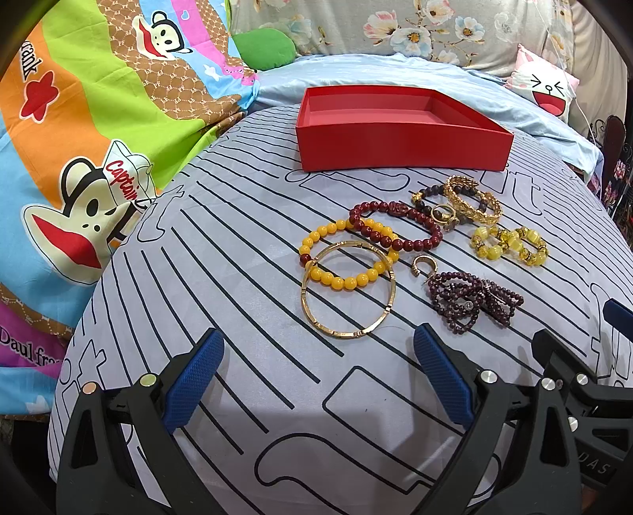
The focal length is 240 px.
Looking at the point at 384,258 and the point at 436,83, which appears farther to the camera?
the point at 436,83

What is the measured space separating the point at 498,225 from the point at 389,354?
0.150 m

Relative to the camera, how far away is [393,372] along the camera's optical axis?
10.8 centimetres

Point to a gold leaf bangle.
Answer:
(471, 198)

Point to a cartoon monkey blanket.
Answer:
[79, 159]

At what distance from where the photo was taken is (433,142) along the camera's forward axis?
0.199 m

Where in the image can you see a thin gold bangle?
(348,333)

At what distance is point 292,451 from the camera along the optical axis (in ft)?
0.282

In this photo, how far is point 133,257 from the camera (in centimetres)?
18.0

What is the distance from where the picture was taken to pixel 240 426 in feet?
0.312

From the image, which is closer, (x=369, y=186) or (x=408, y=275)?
(x=408, y=275)

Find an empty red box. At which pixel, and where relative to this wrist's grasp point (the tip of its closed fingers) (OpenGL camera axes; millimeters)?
[400, 147], offset (80, 141, -76)

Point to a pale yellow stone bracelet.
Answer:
[512,245]

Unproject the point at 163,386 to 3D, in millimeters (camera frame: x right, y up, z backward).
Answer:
(-54, -46, -65)

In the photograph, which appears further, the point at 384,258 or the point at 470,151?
the point at 470,151

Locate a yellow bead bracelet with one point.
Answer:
[313, 238]

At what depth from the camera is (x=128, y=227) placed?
0.269 meters

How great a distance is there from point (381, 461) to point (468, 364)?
0.195 ft

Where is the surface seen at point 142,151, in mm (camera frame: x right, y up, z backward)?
(-255, 154, -263)

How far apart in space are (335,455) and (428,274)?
0.117m

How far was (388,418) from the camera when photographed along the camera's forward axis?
0.093 metres

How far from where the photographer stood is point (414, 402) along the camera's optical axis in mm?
96

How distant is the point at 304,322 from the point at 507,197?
22.9 cm
